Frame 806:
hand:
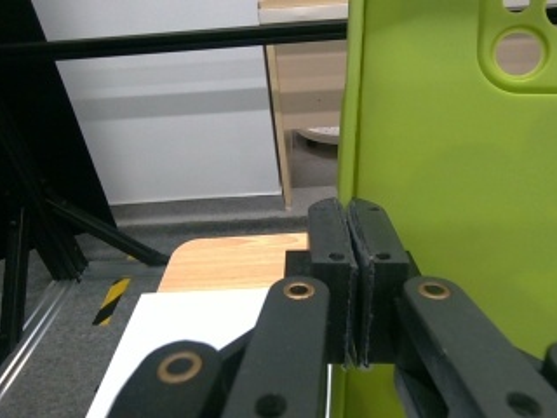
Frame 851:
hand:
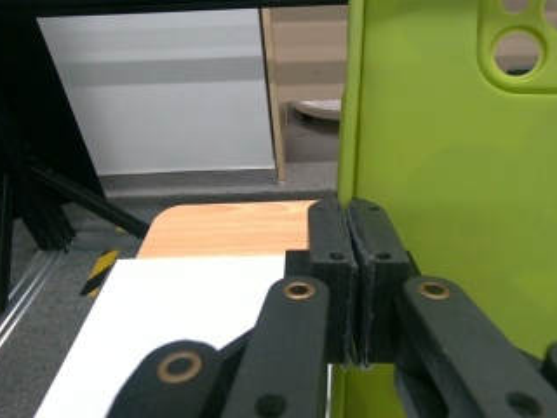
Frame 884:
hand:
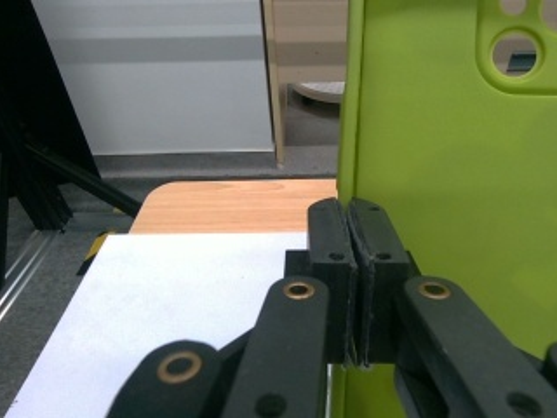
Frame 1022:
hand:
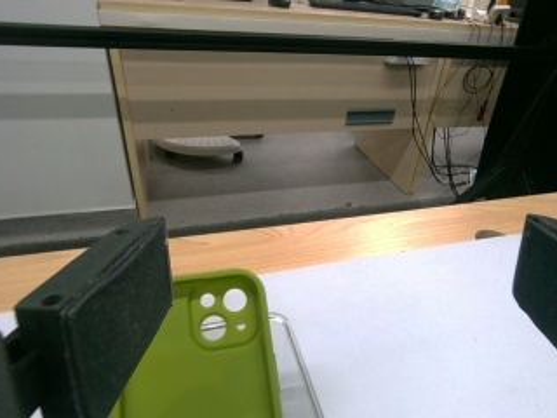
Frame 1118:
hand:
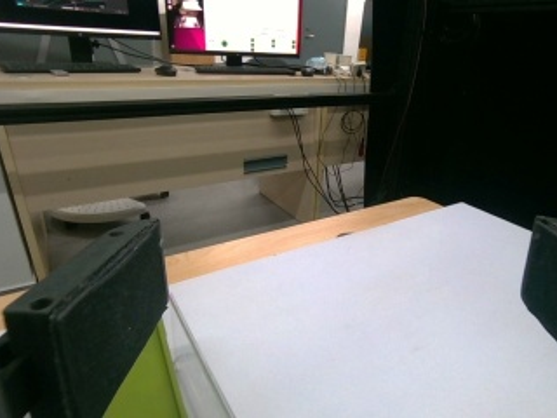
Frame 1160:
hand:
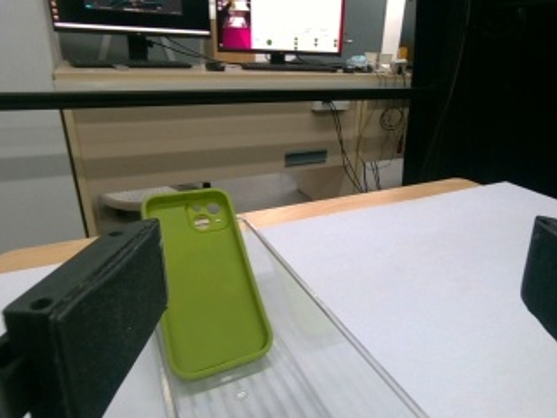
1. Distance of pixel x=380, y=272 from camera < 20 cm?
no
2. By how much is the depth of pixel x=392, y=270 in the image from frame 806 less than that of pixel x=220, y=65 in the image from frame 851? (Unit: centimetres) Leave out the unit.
114.3
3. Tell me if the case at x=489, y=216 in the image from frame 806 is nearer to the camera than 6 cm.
no
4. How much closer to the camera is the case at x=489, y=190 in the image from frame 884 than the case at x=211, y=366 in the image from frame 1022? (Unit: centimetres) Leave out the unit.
4.6
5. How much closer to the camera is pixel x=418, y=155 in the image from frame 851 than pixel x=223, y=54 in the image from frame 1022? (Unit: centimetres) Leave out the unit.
107.9
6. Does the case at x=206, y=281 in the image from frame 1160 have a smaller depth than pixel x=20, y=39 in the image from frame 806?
yes
